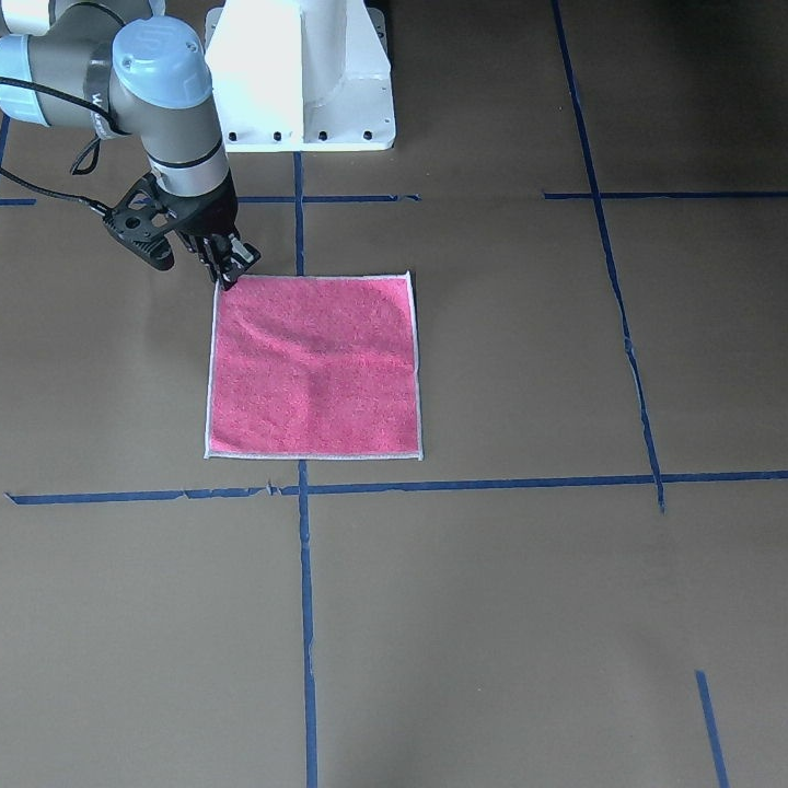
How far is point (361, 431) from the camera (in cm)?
86.5
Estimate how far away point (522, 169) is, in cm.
103.5
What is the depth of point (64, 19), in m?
0.695
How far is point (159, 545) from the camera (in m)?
0.806
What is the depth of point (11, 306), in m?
0.914
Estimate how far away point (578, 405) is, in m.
0.891
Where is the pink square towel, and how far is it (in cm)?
(302, 367), 89.0 cm
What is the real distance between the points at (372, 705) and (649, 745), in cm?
27.5
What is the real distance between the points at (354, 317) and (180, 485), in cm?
28.8
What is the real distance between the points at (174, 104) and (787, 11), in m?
1.060
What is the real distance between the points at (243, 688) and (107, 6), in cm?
67.2
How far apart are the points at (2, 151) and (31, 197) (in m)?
0.092
